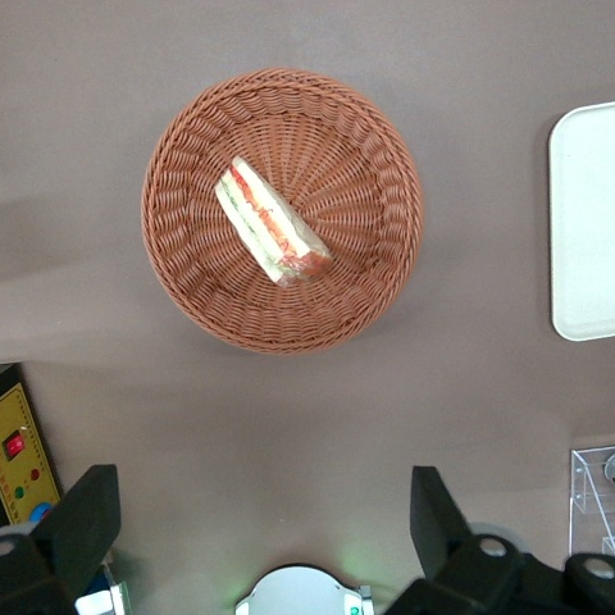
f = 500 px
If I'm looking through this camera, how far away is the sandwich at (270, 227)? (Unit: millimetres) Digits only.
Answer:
472
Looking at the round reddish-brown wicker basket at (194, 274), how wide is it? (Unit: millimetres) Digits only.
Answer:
291
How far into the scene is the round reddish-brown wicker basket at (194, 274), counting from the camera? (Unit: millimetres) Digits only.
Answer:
567
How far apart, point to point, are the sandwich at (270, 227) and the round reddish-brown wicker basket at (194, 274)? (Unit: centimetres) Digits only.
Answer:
13.9
